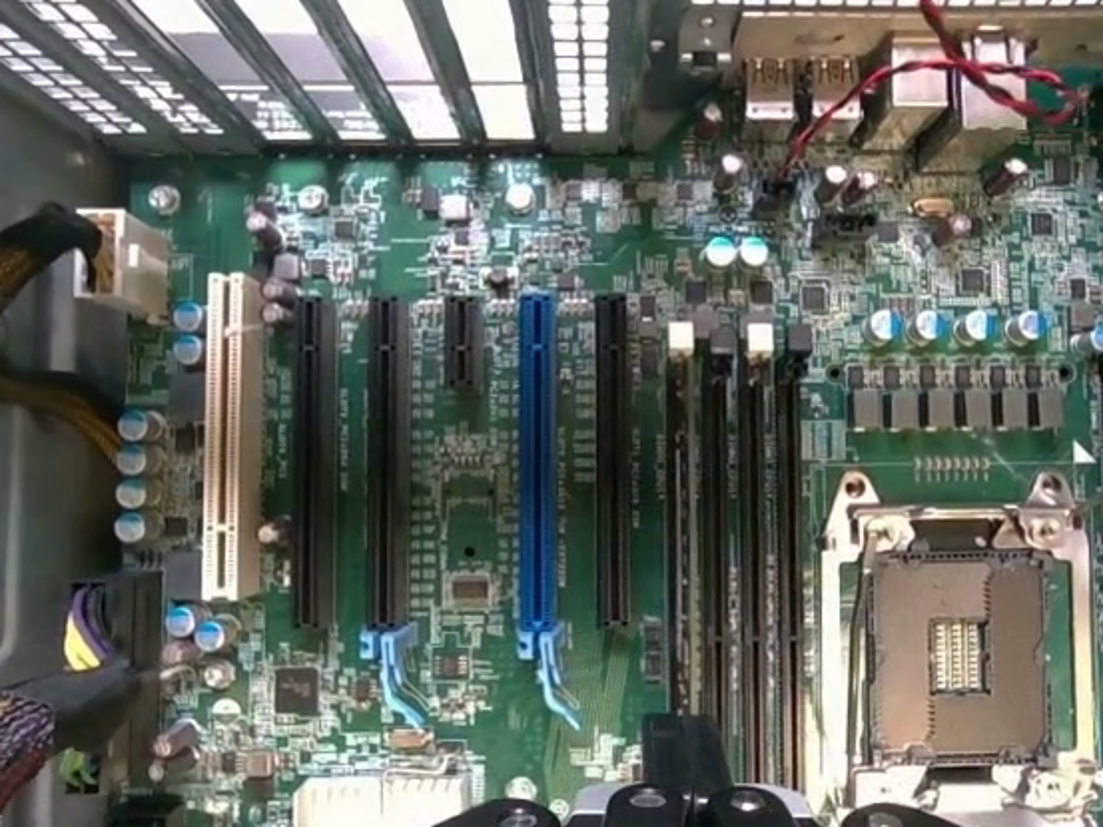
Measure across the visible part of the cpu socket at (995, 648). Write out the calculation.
Real span ~ 7.8 cm
Endpoints: (819, 647), (1094, 650)
Span in pixels = sqrt((1094 - 819)**2 + (650 - 647)**2) = 275 px
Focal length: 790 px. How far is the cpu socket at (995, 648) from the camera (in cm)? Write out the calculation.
Depth = focal length * real span / span in pixels = 790 * 7.8 / 275 = 22.4 cm
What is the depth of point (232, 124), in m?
0.205
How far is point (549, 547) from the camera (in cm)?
21.1
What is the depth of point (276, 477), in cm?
21.7
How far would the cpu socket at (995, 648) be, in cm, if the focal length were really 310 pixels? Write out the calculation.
Depth = focal length * real span / span in pixels = 310 * 7.8 / 275 = 8.8 cm
